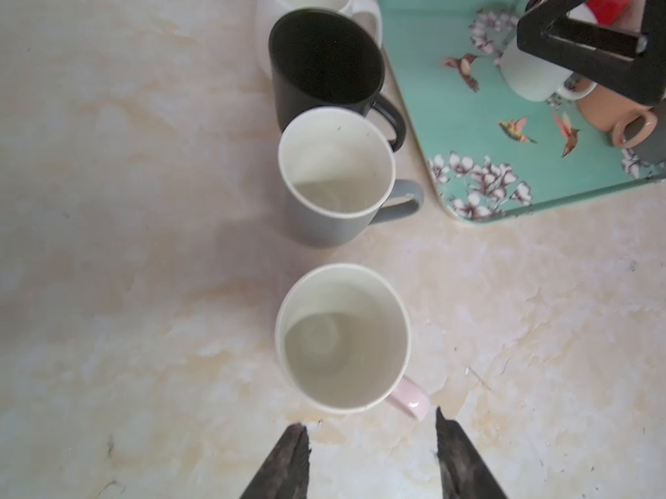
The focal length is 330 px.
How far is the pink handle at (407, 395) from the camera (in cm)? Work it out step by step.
Real size ≈ 2.7 cm
Edge pixels: (394, 386), (428, 411)
Size in pixels = sqrt((428 - 394)^2 + (411 - 386)^2) = 42 px
Distance = focal length * real size / size in pixels = 330 * 2.7 / 42 = 21.2 cm
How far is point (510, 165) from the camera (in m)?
0.405
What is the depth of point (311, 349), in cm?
28.5
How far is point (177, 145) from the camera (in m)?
0.304
